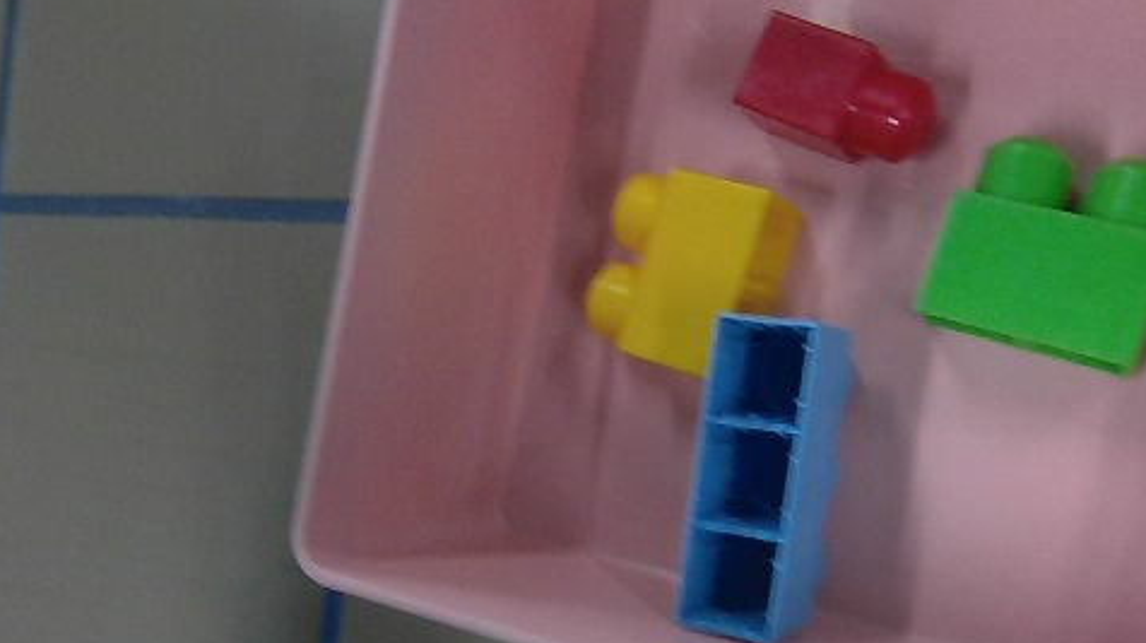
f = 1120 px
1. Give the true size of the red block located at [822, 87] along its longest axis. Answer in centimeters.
6.2cm.
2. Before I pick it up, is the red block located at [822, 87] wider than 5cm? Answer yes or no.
No.
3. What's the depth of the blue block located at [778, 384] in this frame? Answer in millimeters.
357mm.
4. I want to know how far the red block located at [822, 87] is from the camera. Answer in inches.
13.7in.
